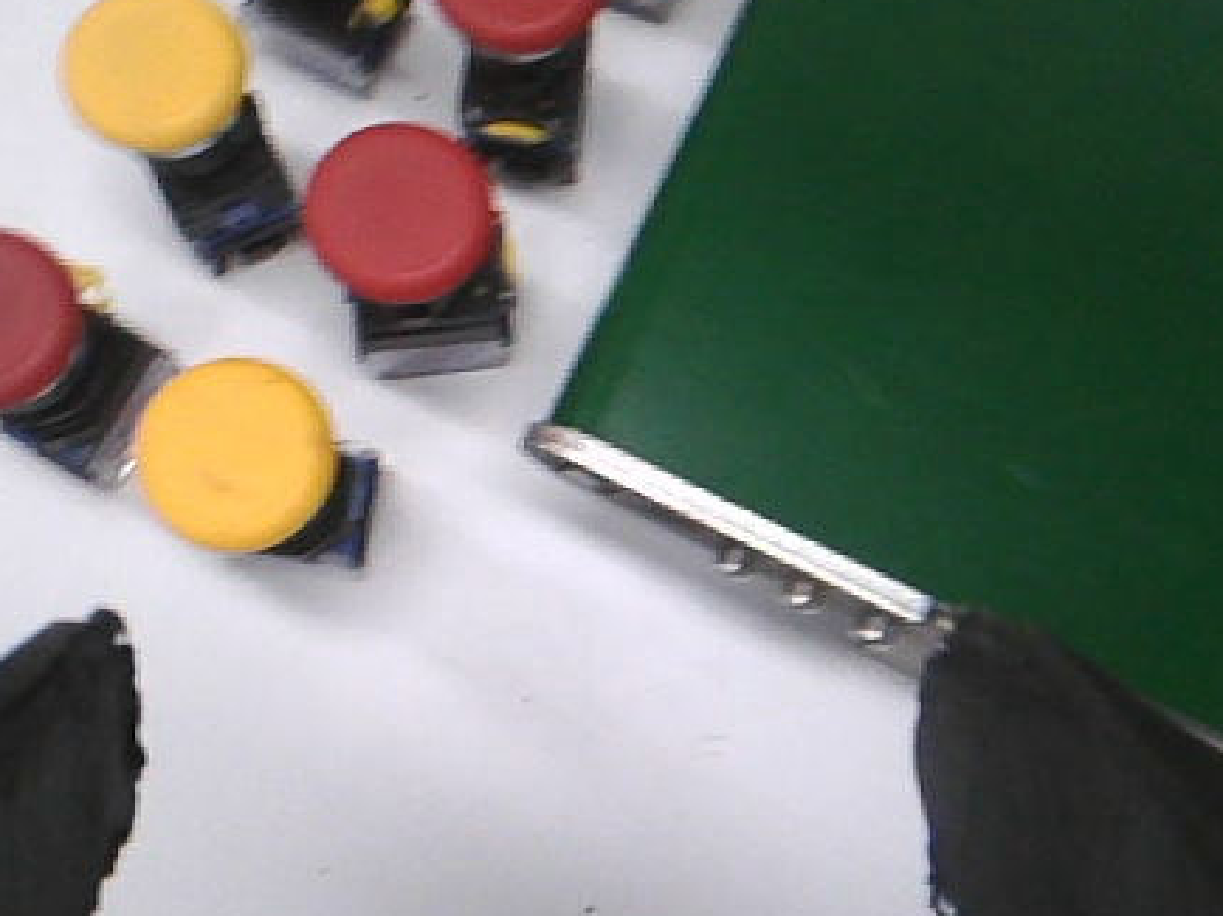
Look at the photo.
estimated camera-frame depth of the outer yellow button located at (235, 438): 26.0 centimeters
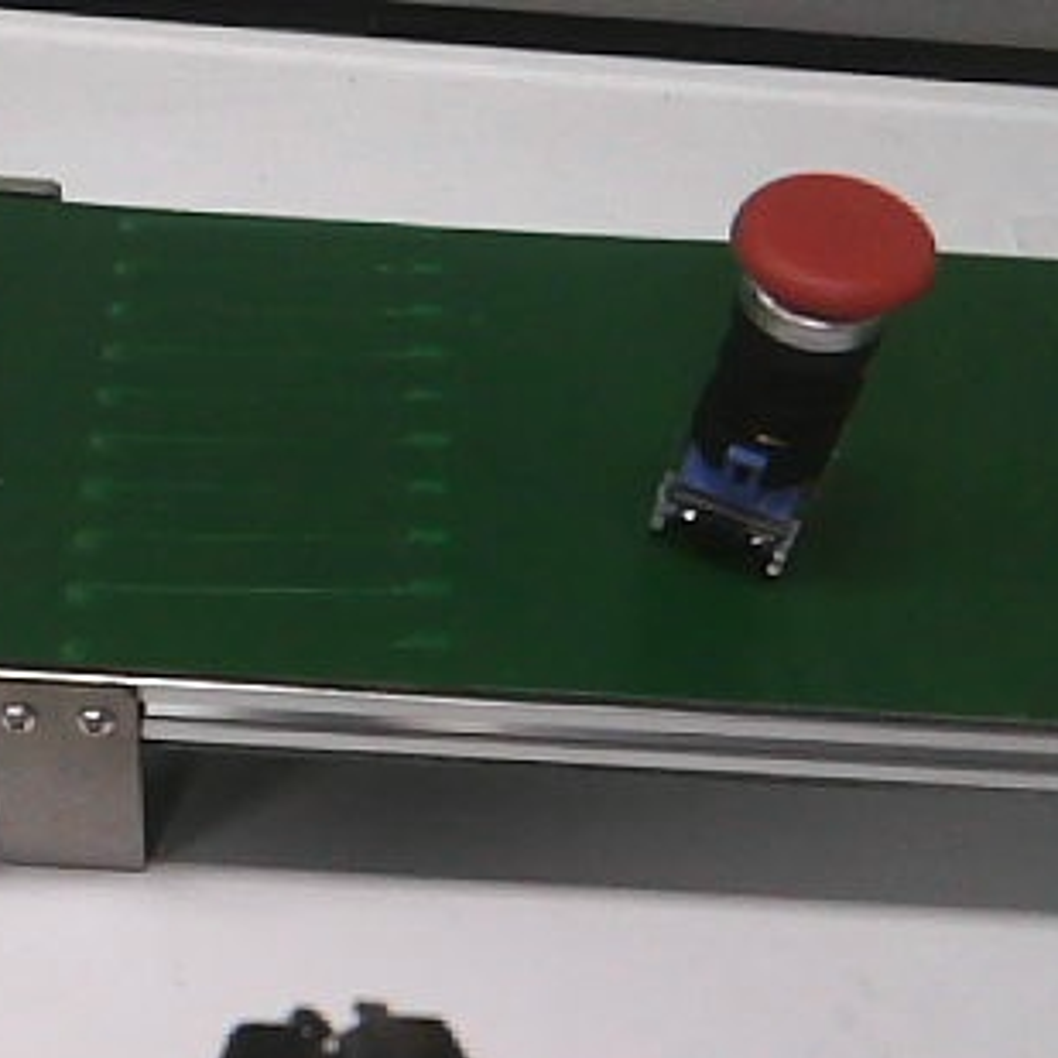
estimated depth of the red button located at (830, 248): 30.9 centimeters
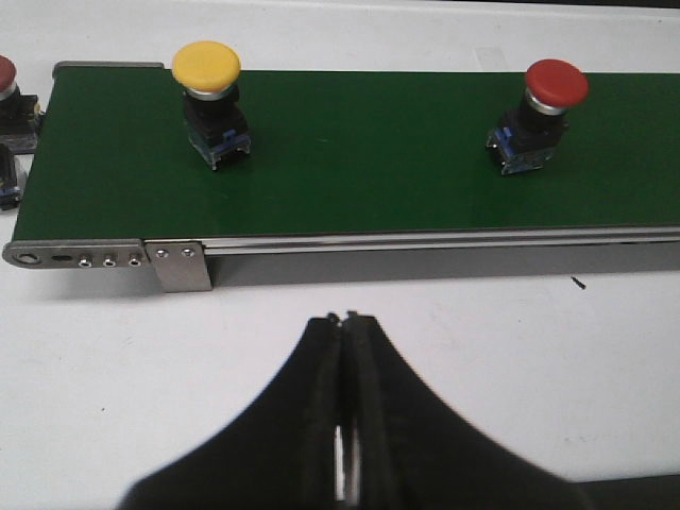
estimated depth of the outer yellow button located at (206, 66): 29.4 centimeters
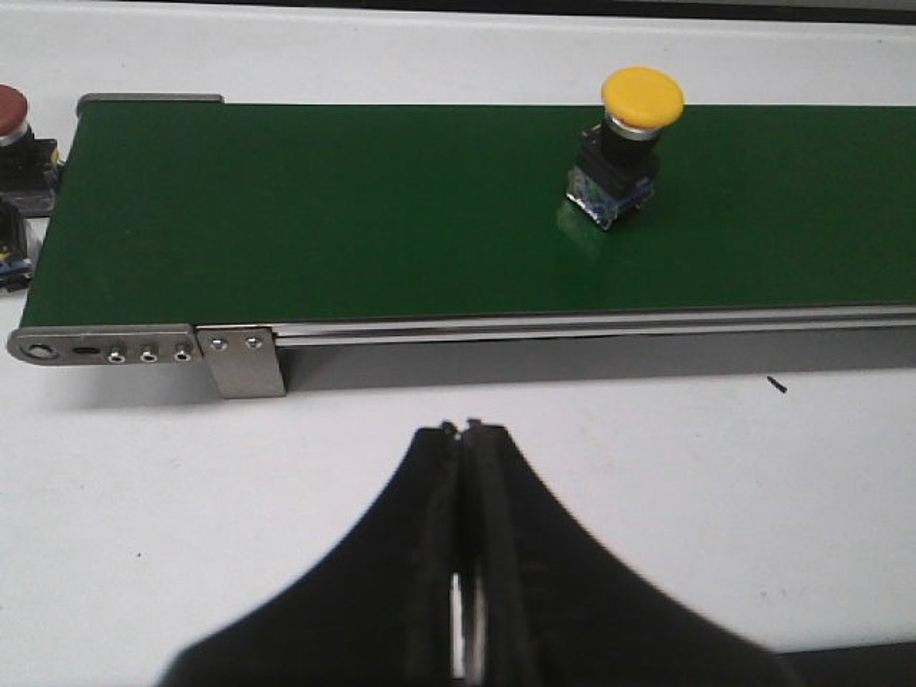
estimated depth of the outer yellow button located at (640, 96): 32.4 centimeters
